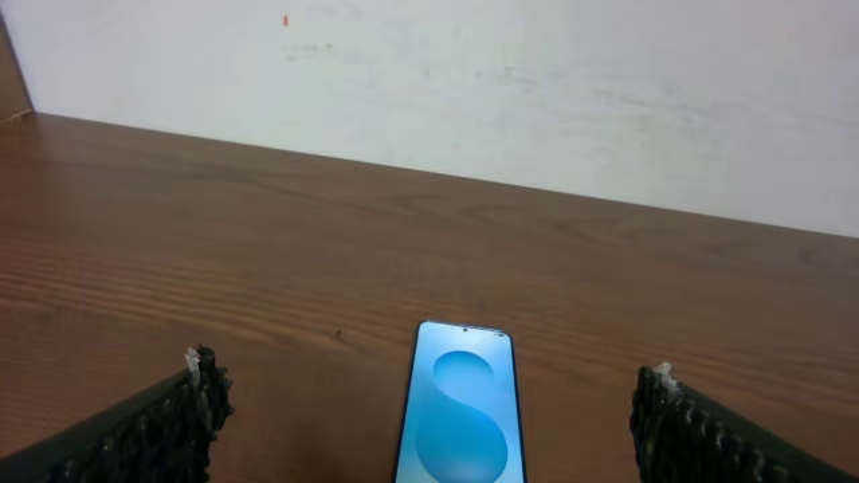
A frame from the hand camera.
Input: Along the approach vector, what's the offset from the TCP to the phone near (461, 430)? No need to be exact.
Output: 12 centimetres.
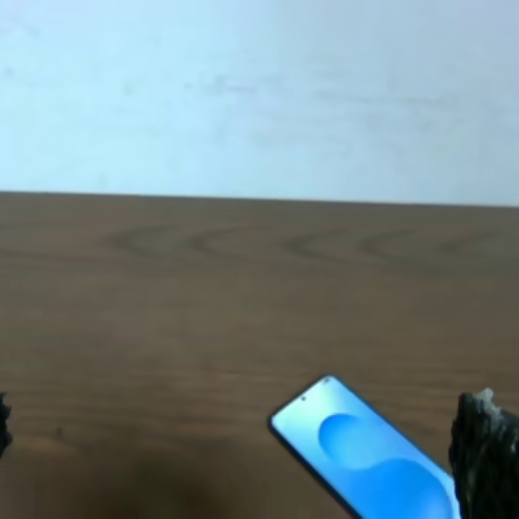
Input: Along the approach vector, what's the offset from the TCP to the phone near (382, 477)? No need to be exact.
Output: 15 centimetres.
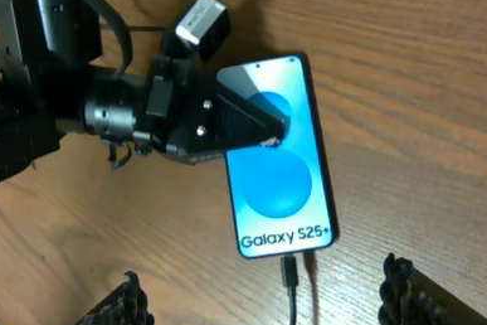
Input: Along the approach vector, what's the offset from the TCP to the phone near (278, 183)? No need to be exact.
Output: 22 centimetres.
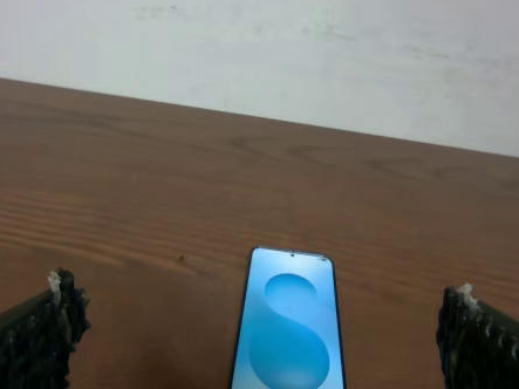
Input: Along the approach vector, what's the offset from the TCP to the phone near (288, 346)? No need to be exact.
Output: 12 centimetres.
